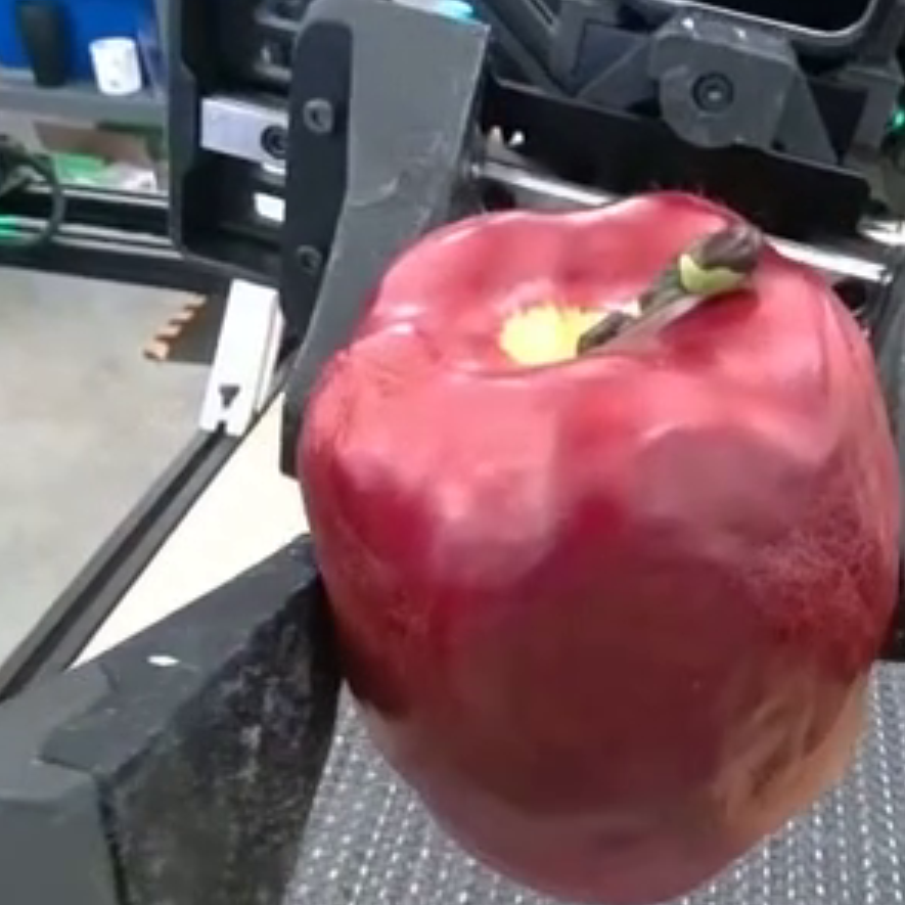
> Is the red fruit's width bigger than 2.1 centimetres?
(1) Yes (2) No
1
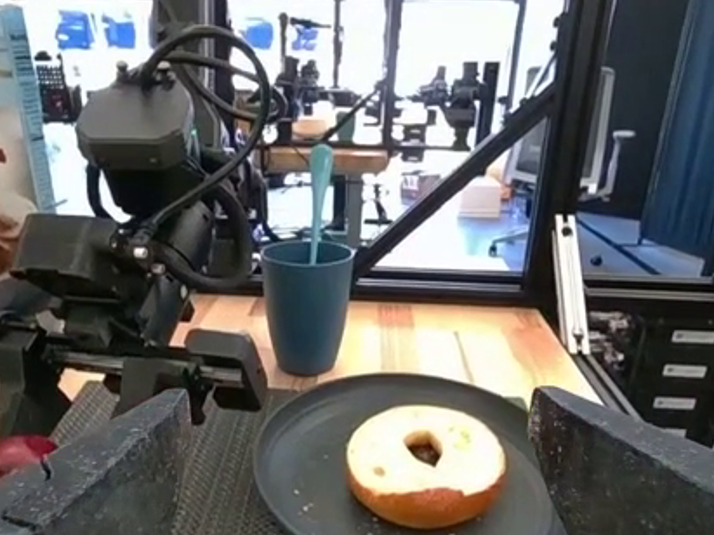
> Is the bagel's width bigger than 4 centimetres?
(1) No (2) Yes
2
